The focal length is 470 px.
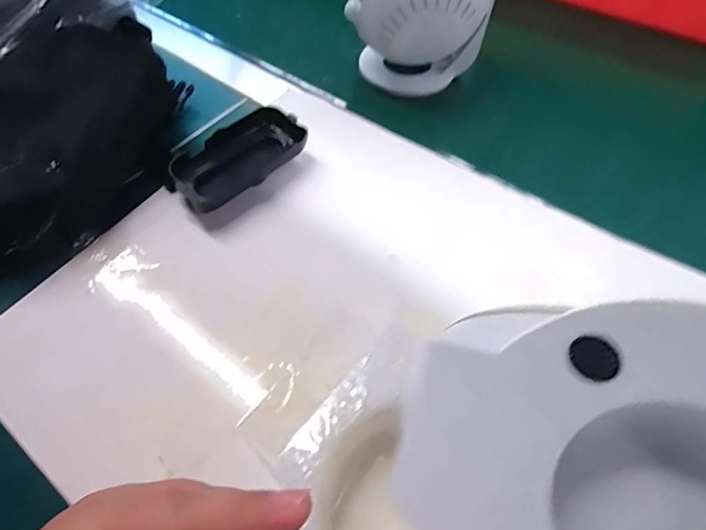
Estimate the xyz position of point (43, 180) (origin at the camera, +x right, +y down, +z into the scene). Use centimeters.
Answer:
(-21.9, -6.0, 29.9)

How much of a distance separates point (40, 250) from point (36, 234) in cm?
1.3

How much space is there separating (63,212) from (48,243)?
0.026 meters

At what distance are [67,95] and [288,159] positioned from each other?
6.79 inches

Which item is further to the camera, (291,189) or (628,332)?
(291,189)

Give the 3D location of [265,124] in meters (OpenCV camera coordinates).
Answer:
(-0.075, -0.118, 0.382)

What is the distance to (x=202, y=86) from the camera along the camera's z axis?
1.397ft

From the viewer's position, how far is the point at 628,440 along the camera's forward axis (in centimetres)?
13.1

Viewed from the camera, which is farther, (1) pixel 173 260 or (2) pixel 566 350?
(1) pixel 173 260

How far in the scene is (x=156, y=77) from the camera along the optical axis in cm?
39.0

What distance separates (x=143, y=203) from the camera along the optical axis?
35.3 cm

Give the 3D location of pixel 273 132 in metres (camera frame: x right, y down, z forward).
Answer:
(-0.069, -0.112, 0.386)

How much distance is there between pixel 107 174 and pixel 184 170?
0.060 metres

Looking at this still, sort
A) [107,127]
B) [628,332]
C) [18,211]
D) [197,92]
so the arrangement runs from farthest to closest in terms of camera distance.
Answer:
[197,92] > [107,127] > [18,211] > [628,332]

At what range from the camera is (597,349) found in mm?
120

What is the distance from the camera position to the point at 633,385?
118 millimetres

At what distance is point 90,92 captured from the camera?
0.321 metres

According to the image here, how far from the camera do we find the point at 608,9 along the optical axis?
0.514 meters

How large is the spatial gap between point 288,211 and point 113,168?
0.465ft

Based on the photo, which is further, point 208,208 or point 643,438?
point 208,208

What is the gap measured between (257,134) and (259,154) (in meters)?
0.019

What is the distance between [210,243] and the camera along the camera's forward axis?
0.347 meters

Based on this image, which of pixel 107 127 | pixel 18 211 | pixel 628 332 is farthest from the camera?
pixel 107 127
